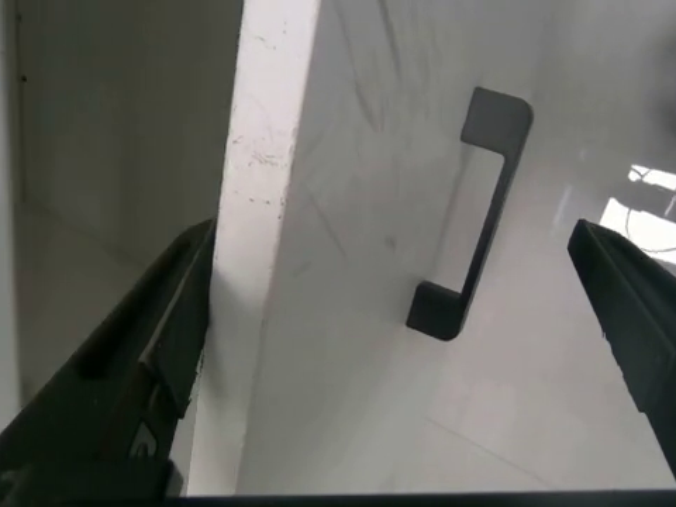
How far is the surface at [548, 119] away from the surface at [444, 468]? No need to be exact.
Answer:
549mm
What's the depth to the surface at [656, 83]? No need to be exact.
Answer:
492mm
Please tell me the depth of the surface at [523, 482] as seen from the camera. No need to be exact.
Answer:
662mm
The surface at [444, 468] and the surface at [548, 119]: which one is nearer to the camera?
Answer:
The surface at [548, 119]
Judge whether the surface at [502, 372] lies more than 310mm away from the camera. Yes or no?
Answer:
Yes
